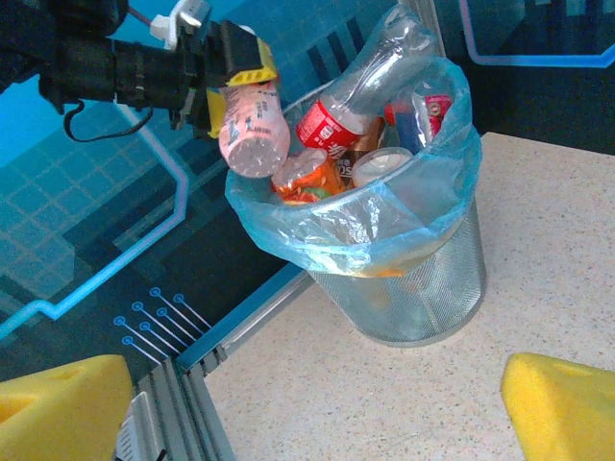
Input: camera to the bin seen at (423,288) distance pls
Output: That's 41.0 centimetres.
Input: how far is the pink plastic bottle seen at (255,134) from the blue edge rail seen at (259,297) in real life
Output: 43.7 centimetres or so.
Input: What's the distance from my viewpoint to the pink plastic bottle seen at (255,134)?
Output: I'd say 34.5 centimetres.
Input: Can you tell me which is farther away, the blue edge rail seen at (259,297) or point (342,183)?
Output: The more distant is the blue edge rail seen at (259,297).
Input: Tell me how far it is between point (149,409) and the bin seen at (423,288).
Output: 50.7 centimetres or so.
